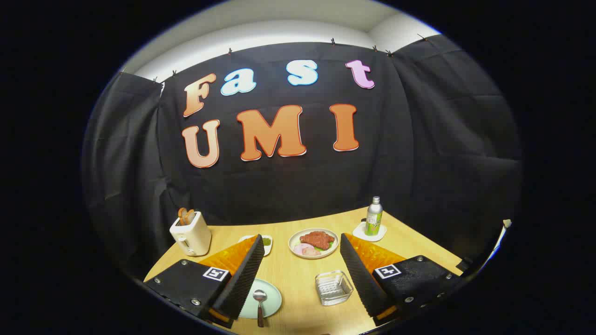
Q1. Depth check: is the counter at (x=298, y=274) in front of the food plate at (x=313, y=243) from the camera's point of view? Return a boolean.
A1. true

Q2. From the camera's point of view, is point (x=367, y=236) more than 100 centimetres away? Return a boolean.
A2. false

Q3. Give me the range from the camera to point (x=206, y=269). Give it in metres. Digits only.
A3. 0.062

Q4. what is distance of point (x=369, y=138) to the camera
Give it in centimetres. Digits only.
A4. 75.2

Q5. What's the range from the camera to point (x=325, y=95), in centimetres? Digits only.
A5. 69.7

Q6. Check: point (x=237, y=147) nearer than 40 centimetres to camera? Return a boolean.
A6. false

